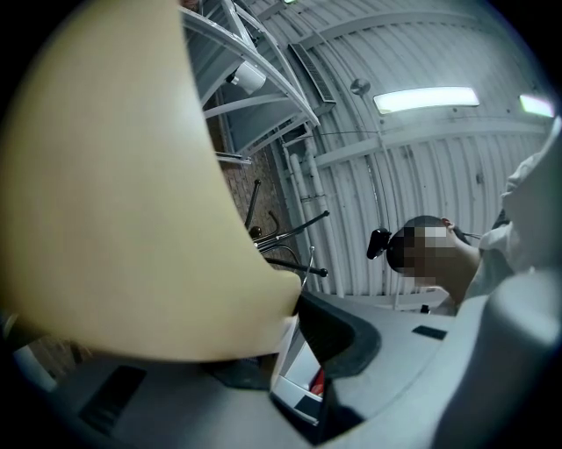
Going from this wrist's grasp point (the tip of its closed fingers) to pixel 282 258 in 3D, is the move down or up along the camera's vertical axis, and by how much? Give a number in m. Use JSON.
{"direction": "down", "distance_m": 0.275}

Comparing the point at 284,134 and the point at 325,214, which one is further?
the point at 284,134

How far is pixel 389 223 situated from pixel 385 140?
2.925 feet

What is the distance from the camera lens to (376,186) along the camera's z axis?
1273 mm

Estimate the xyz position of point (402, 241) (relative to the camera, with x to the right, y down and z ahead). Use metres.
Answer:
(0.329, 0.042, 0.285)

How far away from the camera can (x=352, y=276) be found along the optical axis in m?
1.670

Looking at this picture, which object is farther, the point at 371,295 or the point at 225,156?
the point at 371,295

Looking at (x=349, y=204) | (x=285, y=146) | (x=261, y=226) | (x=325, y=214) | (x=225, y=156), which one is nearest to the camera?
(x=325, y=214)

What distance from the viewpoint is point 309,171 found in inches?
50.35

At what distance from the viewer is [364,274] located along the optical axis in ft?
5.162

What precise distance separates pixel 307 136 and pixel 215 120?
0.894m

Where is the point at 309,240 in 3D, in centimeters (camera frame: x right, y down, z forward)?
(31.0, 16.1, 144.2)

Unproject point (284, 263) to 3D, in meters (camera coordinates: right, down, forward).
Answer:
(0.006, 0.097, 0.335)

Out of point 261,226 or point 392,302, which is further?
point 392,302

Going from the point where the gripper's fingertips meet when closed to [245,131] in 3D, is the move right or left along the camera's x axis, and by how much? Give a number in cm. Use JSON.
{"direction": "left", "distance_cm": 26.0}

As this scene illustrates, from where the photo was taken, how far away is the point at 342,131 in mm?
1286

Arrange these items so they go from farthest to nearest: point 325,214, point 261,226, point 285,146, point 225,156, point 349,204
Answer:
point 349,204 → point 285,146 → point 261,226 → point 225,156 → point 325,214

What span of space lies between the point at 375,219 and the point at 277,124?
1.426m

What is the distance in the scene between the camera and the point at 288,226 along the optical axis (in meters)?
1.507

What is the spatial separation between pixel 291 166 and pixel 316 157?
1.058 feet

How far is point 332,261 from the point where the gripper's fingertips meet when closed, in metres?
1.466

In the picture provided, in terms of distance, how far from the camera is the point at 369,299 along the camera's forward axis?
1.543 m

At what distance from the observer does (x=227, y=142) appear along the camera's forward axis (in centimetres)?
87.1

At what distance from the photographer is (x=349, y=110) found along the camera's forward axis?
1.160 meters

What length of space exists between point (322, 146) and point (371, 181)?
71.1 cm

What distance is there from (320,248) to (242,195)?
1001mm

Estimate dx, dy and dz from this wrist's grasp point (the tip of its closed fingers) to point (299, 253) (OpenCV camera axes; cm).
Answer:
(22.1, 28.3, 151.8)
